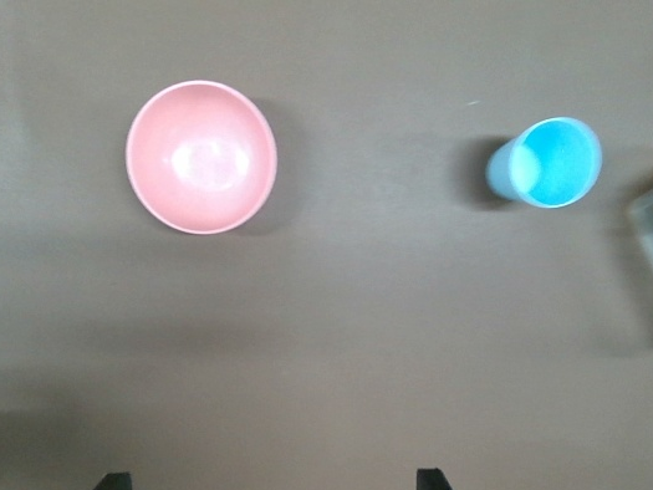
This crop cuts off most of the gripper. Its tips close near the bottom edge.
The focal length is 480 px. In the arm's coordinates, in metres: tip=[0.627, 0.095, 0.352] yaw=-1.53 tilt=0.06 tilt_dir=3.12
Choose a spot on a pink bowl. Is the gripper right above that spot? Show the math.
Pink bowl: pixel (202, 161)
Going straight down, the gripper lands at: (296, 300)
Gap right in the image: about -0.090 m
Gap up in the image: about 0.141 m
Image right, in the arm's axes = (cos(yaw), sin(yaw)) = (cos(-1.53), sin(-1.53)) = (0.041, -0.999)
Image up, in the arm's axes = (-sin(yaw), cos(yaw)) = (0.999, 0.041)
Move = gap right * image right + gap up * image up = -0.090 * (0.041, -0.999) + 0.141 * (0.999, 0.041) = (0.137, 0.096) m
Goal = tip + move = (0.627, 0.095) + (0.137, 0.096) = (0.764, 0.191) m
Distance to move = sqrt(0.137^2 + 0.096^2) = 0.167 m
Lined up (within 0.02 m)? 0.167 >= 0.02, so no
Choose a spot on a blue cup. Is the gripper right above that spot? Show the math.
Blue cup: pixel (547, 167)
Going straight down, the gripper lands at: (296, 300)
Gap right in the image: about 0.250 m
Gap up in the image: about 0.133 m
Image right, in the arm's axes = (cos(yaw), sin(yaw)) = (cos(-1.53), sin(-1.53)) = (0.041, -0.999)
Image up, in the arm's axes = (-sin(yaw), cos(yaw)) = (0.999, 0.041)
Move = gap right * image right + gap up * image up = 0.250 * (0.041, -0.999) + 0.133 * (0.999, 0.041) = (0.143, -0.244) m
Goal = tip + move = (0.627, 0.095) + (0.143, -0.244) = (0.770, -0.149) m
Distance to move = sqrt(0.143^2 + (-0.244)^2) = 0.283 m
Lined up (within 0.02 m)? 0.283 >= 0.02, so no
